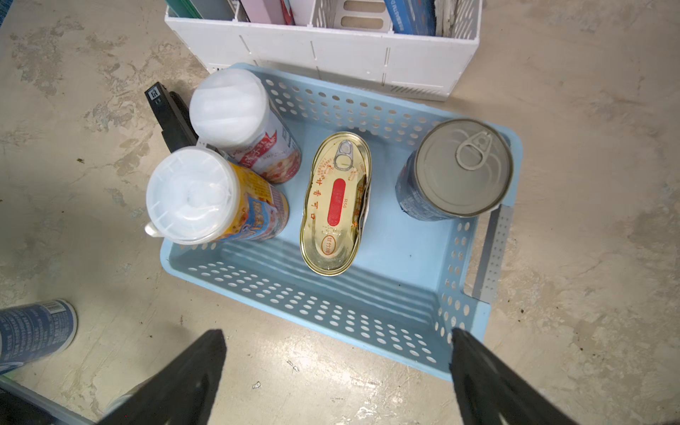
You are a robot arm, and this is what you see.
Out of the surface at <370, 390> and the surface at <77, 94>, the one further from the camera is the surface at <77, 94>.
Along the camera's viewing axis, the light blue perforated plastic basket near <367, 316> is 27 centimetres out.
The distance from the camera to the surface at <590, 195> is 28 centimetres.
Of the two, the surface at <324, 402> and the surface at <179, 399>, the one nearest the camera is the surface at <179, 399>.
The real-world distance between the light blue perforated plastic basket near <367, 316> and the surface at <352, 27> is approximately 36 centimetres.
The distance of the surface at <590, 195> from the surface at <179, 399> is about 41 centimetres.
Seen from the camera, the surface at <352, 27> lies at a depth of 34 centimetres.
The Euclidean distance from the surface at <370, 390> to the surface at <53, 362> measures 42 centimetres.
